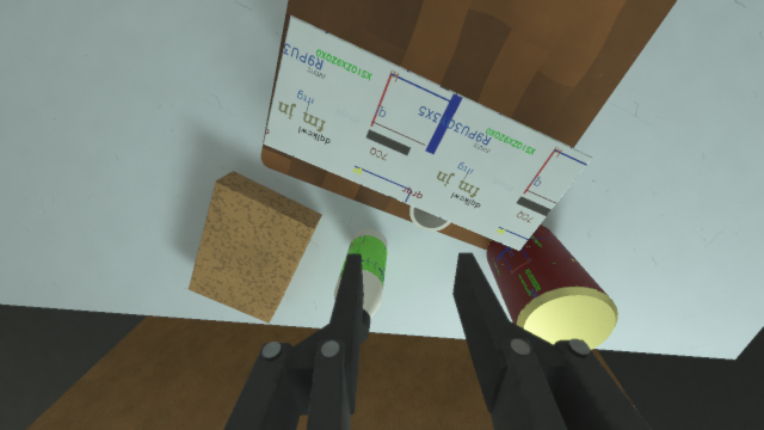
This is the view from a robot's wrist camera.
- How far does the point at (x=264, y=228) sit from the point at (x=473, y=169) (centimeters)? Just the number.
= 22.3
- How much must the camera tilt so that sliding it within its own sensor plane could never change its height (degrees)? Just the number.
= 27
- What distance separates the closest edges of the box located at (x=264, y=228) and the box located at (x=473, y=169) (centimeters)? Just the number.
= 9.5
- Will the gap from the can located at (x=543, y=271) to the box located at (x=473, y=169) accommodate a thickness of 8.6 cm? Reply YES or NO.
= NO
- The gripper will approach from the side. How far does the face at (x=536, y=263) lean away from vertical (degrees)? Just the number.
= 0
